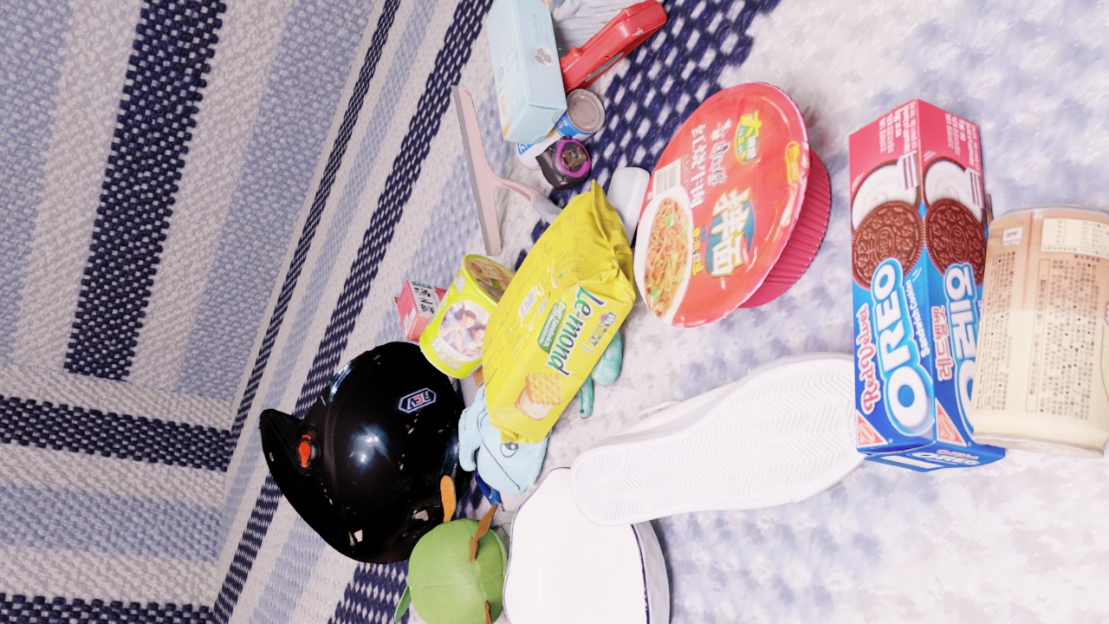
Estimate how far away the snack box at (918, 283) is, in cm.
46.0
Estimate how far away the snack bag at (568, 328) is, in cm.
79.5
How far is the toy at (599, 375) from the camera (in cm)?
78.8
